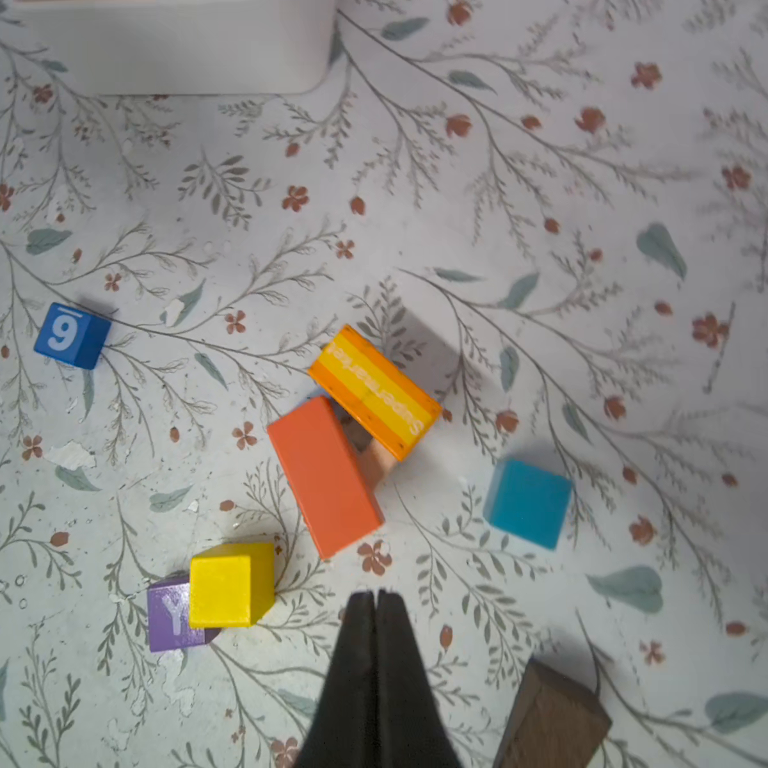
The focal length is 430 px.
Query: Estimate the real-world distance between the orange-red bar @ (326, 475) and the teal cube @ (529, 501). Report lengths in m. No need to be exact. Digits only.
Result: 0.09
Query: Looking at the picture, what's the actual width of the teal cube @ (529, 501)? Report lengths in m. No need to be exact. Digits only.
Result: 0.03
